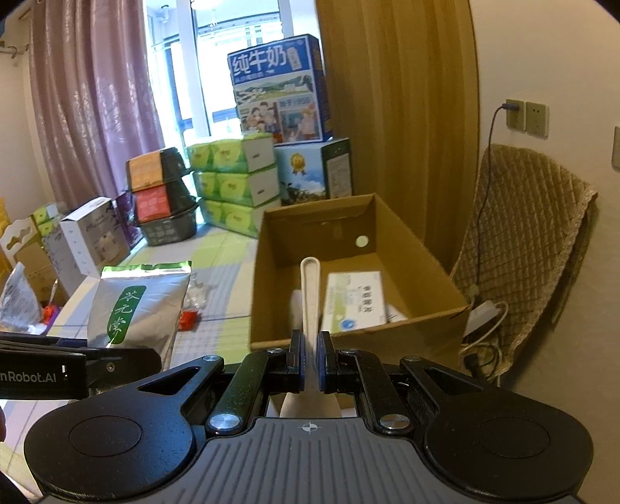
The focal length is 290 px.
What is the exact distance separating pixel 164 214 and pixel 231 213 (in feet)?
0.62

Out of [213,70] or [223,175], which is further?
[213,70]

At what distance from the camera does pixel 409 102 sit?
0.71 meters

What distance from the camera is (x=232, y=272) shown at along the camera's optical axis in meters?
0.60

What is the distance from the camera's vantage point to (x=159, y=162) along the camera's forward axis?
646mm

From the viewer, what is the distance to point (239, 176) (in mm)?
635

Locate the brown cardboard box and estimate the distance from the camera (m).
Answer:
(422,248), 0.341 m

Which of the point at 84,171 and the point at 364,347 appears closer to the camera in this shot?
the point at 364,347

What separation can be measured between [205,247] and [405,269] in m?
0.51

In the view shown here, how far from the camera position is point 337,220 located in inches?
21.25

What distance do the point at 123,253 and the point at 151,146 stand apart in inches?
40.50

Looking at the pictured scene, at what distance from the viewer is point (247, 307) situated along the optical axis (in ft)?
1.65

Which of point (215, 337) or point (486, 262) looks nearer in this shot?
point (215, 337)

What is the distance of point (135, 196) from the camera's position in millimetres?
678

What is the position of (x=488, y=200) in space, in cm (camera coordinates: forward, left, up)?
(72.0, -52.8, 19.8)

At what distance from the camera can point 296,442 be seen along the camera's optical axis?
5.1 centimetres

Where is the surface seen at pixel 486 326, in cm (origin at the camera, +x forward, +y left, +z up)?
(70.1, -50.4, -16.6)

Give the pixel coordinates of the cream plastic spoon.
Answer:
[310, 295]

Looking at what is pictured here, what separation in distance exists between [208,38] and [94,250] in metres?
2.17
